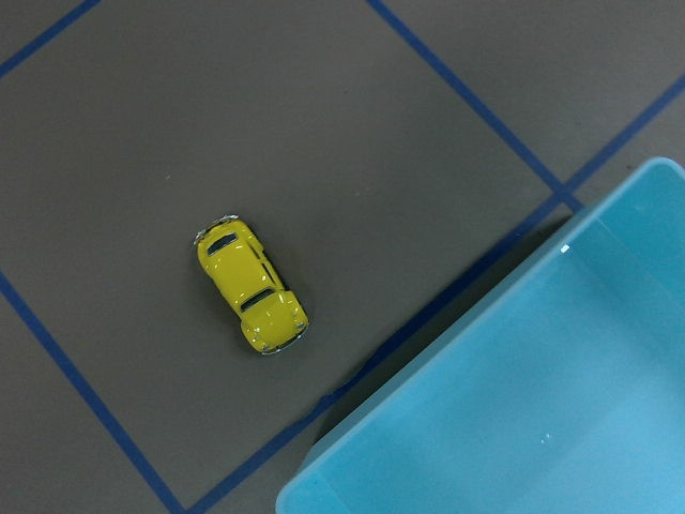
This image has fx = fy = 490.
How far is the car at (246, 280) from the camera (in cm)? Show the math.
True size ≈ 10.8 cm
Edges: (210, 225), (289, 345)
Apparent size = √((289 − 210)² + (345 − 225)²) = 144 px
Distance = focal length × true size / apparent size = 490 × 10.8 / 144 = 36.8 cm
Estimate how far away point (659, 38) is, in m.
0.410
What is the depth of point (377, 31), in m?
0.402
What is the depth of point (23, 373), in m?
0.363
